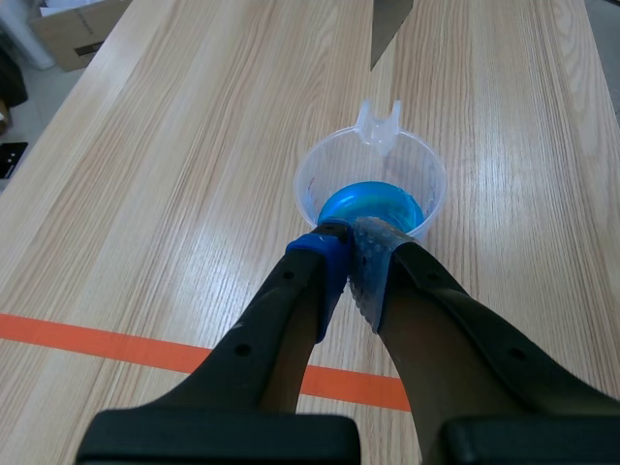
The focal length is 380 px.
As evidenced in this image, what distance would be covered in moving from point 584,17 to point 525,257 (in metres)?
0.32

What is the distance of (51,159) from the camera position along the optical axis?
0.42 metres

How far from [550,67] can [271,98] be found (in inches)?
11.40

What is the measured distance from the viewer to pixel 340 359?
26.8 cm

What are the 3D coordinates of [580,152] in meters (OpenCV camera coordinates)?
(0.231, -0.075, 0.326)

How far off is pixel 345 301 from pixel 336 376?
55mm

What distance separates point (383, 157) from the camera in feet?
0.87

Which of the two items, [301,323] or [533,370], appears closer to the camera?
[533,370]

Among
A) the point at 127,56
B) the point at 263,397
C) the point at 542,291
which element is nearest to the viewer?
the point at 263,397

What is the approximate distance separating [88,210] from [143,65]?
226 mm

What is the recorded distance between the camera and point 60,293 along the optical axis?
1.082 ft

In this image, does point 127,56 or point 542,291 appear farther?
point 127,56

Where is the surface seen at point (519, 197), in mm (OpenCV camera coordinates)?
(171, -35, 313)

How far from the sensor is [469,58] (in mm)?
405

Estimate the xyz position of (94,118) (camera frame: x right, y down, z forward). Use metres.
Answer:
(-0.258, -0.143, 0.446)

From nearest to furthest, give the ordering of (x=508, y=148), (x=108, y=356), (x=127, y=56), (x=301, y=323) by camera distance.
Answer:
(x=301, y=323)
(x=108, y=356)
(x=508, y=148)
(x=127, y=56)

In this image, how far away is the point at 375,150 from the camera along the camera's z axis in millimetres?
264

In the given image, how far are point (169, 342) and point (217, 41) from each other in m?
0.39

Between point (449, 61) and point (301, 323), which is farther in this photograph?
point (449, 61)

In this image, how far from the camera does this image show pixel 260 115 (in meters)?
0.41

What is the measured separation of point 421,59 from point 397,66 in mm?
28

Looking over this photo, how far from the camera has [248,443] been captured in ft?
0.12

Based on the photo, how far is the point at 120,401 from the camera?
27.6 cm
